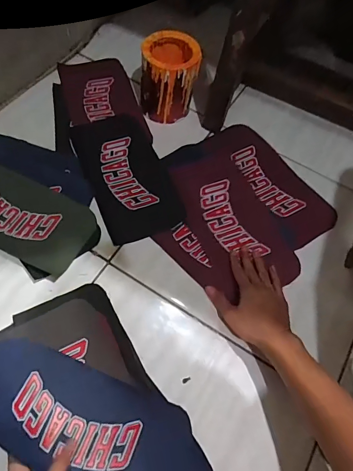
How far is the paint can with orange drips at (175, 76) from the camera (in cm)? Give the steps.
Endpoints: (172, 30), (170, 123)
True span ~ 18.9 cm
Span in pixels = sqrt((172 - 170)**2 + (123 - 30)**2) = 93 px
Focal length ~ 380 px
Depth = focal length * true span / span in pixels = 380 * 18.9 / 93 = 77.2 cm
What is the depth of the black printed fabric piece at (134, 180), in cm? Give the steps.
Endpoints: (106, 118), (154, 235)
True span ~ 24.4 cm
Span in pixels = sqrt((154 - 106)**2 + (235 - 118)**2) = 126 px
Depth = focal length * true span / span in pixels = 380 * 24.4 / 126 = 73.6 cm
